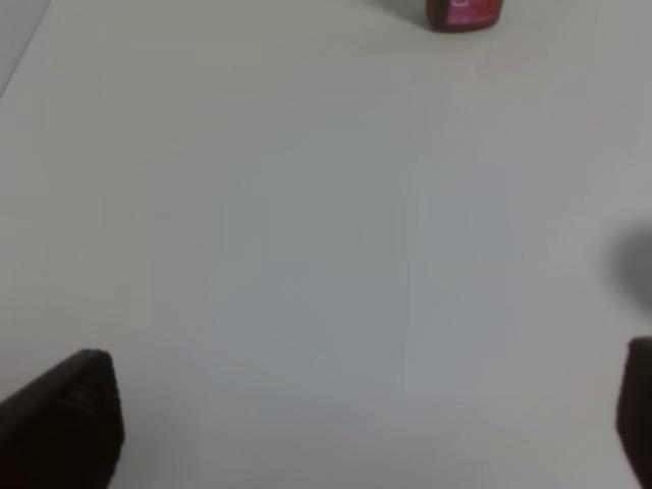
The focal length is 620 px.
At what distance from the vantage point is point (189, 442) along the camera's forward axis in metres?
0.289

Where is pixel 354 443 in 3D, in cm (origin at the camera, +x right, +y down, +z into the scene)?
(1.4, 9.5, 29.1)

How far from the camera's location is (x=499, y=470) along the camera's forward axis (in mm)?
283

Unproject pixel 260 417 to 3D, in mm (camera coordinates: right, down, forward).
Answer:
(-31, 84, 298)

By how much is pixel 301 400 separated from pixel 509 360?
109 mm

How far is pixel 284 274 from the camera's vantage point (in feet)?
1.151

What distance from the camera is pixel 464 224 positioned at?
1.233 feet

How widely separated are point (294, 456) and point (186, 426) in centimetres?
5.3

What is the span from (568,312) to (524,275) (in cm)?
3.1

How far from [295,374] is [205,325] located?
56 mm

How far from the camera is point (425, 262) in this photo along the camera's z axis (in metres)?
0.358

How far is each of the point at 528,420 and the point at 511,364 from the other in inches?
1.17

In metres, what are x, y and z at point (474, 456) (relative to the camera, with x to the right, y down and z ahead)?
(0.069, 0.100, 0.288)

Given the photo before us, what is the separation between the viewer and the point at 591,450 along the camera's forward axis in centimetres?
28.7

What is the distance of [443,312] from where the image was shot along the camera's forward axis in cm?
33.8

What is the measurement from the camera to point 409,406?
11.92 inches

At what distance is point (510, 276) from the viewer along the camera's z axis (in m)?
0.353
